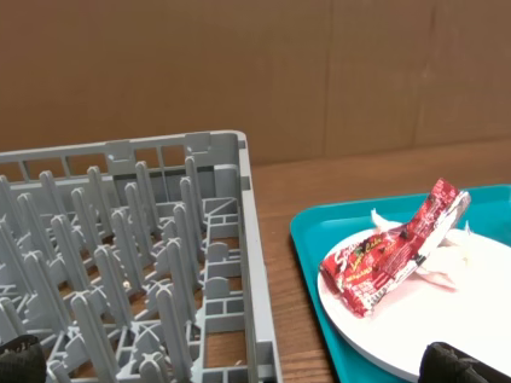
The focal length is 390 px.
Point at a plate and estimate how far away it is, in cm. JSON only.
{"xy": [475, 315], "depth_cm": 30.4}
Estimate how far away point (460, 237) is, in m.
0.368
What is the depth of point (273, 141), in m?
0.604
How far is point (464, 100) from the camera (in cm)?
59.0
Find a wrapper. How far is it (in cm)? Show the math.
Location: (396, 247)
Edges: (337, 294), (451, 186)
Span in the image = √((451 − 337)² + (294 − 186)²) = 157 px
Real span ≈ 13.0 cm
Depth = focal length × real span / span in the image = 390 × 13.0 / 157 = 32.3 cm
